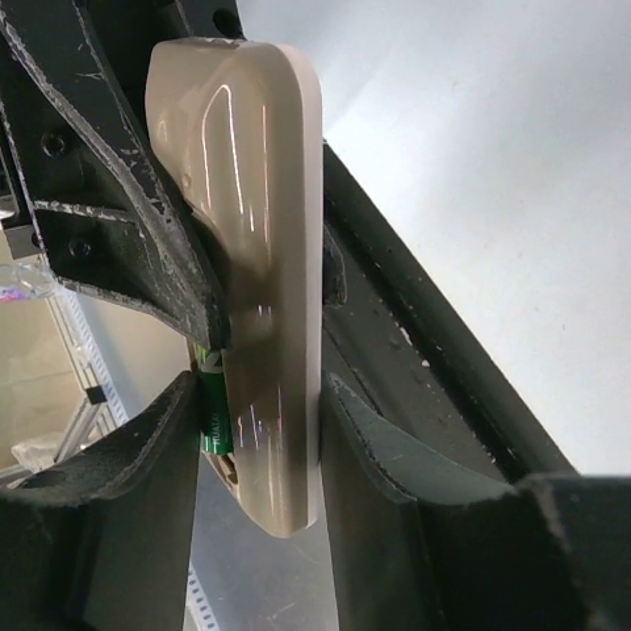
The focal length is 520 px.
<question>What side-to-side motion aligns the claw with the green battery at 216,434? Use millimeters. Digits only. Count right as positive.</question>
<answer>-12</answer>
